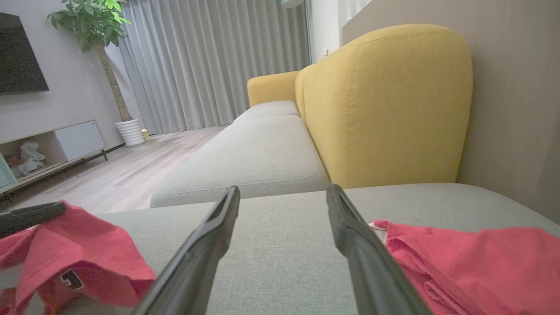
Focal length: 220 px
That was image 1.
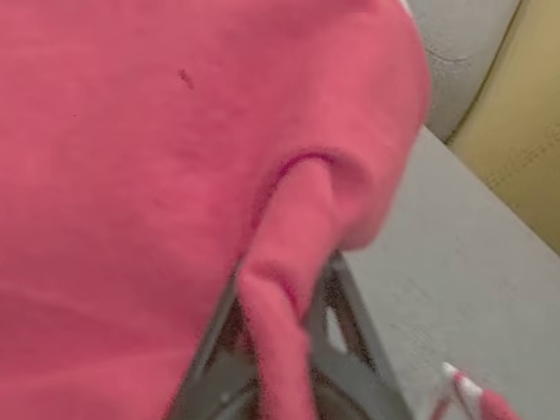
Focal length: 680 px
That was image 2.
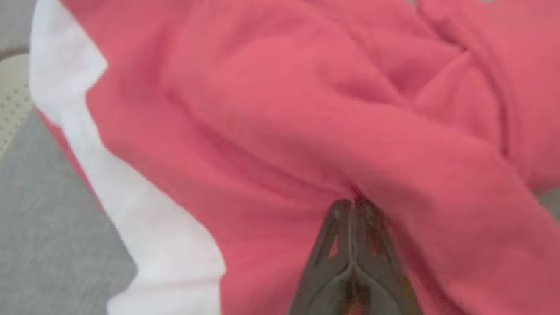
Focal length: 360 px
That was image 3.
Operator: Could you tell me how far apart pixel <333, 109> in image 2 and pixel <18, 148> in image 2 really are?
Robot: Straight line: 0.05 m.
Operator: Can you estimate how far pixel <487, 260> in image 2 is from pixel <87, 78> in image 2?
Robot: It's about 0.25 m.
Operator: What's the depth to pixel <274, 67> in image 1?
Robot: Depth: 3.48 m.
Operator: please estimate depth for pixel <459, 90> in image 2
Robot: Somewhere near 0.55 m.
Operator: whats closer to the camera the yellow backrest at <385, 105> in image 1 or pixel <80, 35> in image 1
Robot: That would be the yellow backrest at <385, 105> in image 1.
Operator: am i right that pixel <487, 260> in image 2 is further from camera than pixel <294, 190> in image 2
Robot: Yes.
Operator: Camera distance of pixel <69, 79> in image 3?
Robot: I'd estimate 0.17 m.
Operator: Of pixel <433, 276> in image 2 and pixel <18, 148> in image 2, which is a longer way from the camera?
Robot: Pixel <433, 276> in image 2 is farther.
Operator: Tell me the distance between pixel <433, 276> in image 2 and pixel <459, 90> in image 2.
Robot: My estimate is 0.30 m.
